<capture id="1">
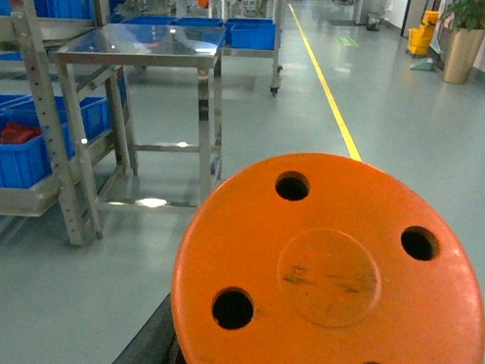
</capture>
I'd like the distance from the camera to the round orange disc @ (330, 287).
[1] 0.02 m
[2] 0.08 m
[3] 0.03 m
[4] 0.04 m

2

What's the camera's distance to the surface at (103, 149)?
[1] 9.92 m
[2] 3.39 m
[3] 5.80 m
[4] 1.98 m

4

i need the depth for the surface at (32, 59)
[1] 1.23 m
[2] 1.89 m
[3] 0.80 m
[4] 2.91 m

1

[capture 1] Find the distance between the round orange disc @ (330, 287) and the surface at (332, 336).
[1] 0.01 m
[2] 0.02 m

1

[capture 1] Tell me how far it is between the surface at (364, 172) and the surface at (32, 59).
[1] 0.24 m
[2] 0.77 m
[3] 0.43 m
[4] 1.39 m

4

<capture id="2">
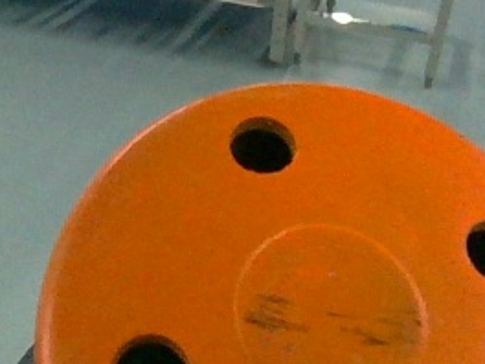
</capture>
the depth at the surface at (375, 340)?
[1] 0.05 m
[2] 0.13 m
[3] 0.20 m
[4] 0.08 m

4

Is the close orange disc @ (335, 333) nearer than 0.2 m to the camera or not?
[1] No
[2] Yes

2

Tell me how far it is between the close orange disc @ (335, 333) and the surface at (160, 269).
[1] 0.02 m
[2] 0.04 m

1

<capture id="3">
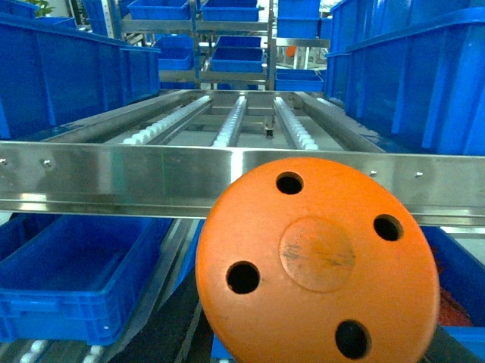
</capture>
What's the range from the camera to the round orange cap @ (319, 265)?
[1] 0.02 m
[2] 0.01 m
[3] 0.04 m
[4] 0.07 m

4

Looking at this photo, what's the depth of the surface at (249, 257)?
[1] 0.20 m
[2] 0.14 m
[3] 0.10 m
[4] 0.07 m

4

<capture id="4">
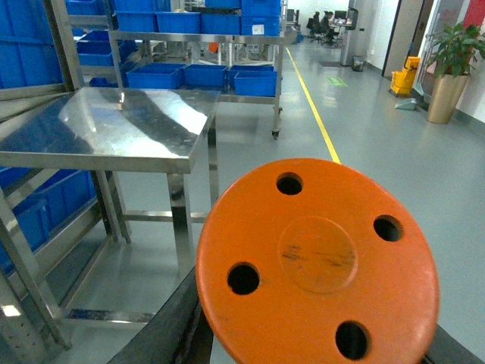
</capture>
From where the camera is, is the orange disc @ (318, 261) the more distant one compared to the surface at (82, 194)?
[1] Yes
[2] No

2

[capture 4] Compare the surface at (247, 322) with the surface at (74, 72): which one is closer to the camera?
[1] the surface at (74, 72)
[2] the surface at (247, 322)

2

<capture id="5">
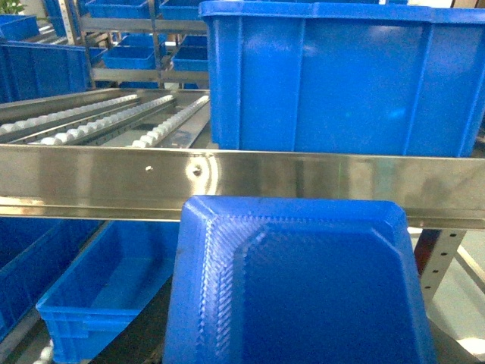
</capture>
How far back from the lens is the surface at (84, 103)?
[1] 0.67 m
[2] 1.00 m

2

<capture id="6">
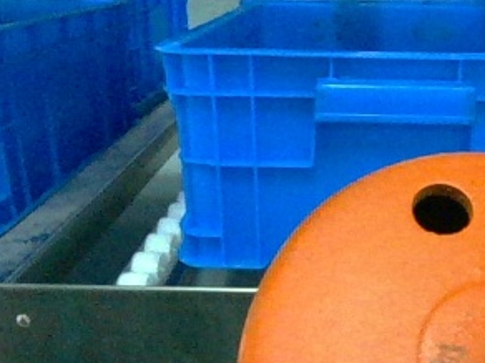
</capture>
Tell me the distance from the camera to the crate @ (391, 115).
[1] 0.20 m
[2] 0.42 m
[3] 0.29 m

2

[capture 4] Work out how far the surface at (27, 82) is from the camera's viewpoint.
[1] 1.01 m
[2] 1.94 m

1

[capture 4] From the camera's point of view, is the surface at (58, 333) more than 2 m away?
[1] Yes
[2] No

2

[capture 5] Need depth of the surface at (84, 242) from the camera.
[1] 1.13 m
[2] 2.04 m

1

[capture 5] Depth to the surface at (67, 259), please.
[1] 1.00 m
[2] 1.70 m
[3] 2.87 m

1

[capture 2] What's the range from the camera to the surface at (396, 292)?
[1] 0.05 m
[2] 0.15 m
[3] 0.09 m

3

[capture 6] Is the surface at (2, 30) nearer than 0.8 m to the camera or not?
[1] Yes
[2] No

1

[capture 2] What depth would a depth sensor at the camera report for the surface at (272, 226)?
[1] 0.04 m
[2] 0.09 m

2

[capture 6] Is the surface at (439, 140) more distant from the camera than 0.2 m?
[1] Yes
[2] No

1

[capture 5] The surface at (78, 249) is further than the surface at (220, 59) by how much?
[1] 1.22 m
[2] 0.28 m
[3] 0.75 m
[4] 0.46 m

3

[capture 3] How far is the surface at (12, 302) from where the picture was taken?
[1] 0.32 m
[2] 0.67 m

2

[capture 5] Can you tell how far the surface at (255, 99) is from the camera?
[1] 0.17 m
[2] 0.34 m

2

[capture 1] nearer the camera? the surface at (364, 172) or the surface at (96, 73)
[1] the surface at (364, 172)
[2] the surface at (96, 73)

1

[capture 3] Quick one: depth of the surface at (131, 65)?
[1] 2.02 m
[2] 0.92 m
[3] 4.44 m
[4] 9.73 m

2

